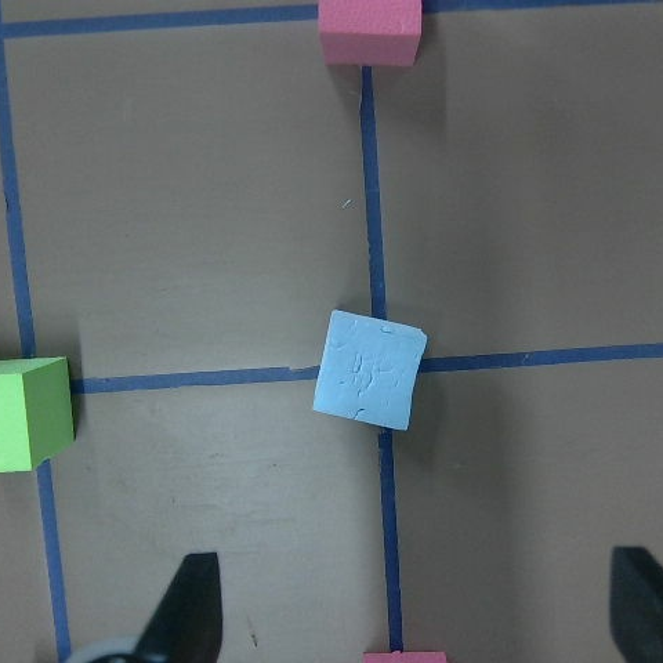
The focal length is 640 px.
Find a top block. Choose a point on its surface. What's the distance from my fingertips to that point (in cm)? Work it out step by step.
Where the fingertips would meet: at (411, 563), depth ≈ 16.0 cm
Top block: at (362, 31), depth ≈ 36.2 cm
Ahead = object depth - fingertip depth = 36.2 - 16.0 = 20.2 cm
Right of the fingertips ≈ -1.2 cm
Down from the fingertips ≈ -22.9 cm
Total distance = √(ahead² + right² + down²) = √(20.2² + (-1.2)² + (-22.9)²) = 30.6 cm
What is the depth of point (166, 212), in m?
0.43
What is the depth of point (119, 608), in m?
0.46
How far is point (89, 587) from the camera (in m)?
0.46
